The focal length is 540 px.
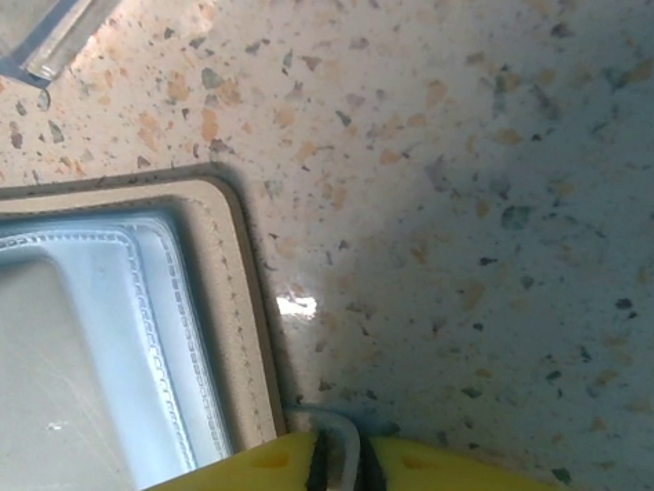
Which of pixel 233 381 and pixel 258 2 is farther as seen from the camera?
pixel 233 381

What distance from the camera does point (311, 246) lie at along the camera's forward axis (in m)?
0.08

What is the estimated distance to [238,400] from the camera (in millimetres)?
91

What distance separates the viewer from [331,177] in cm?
7.5

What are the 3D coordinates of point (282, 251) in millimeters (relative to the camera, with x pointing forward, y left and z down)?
(82, 7, 1)

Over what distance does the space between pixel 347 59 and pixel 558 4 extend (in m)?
0.03

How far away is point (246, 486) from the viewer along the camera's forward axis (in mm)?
70

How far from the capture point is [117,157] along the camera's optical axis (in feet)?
0.29

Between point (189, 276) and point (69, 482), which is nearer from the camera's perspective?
point (189, 276)

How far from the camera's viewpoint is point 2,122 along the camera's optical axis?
9.6cm

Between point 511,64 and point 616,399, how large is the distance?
4.5 centimetres

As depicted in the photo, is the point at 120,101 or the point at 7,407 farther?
the point at 7,407

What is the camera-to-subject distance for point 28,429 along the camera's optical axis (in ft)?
0.36

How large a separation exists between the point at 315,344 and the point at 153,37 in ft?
0.17

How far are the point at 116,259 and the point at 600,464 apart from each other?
0.08m

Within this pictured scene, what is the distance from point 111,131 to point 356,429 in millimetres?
62

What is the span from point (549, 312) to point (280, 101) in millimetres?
45

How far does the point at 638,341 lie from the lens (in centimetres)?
6.6

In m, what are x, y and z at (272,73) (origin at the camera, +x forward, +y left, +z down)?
(0.073, 0.007, -0.023)

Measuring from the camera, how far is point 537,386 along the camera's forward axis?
0.242 feet

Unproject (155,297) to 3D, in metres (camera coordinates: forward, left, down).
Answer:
(0.087, 0.028, 0.008)
